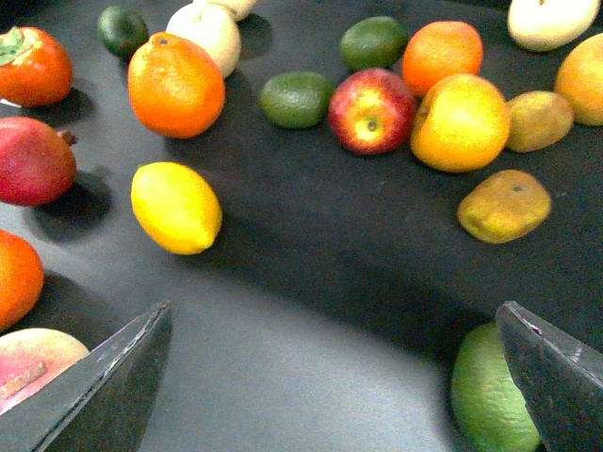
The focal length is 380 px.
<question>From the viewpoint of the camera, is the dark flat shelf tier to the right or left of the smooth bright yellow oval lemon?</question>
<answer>Right</answer>
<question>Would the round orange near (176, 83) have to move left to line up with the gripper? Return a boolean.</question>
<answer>False</answer>
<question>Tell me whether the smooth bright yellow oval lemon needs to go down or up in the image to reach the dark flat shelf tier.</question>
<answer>Down</answer>
